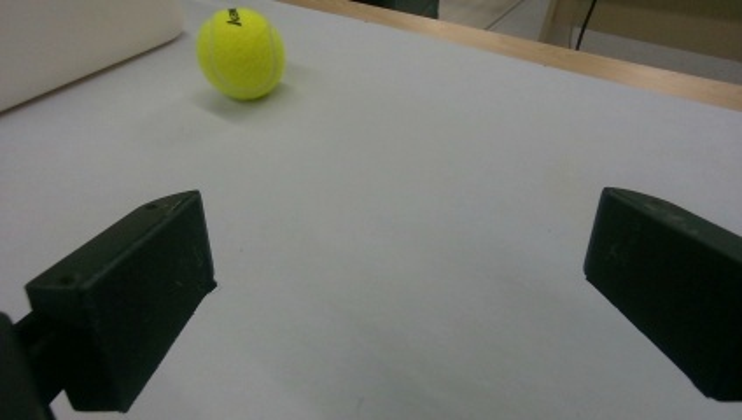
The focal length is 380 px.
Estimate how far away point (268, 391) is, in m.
0.156
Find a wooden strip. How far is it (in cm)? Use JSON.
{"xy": [720, 93], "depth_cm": 35.7}
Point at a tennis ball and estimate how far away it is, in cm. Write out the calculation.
Position in the image: (238, 42)
Edge pixels: (196, 54), (282, 54)
Size in the image = 282 - 196 = 86 px
Physical size ≈ 6.2 cm
Distance = focal length × physical size / size in the image = 380 × 6.2 / 86 = 27.4 cm
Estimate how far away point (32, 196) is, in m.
0.239
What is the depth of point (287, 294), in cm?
18.7
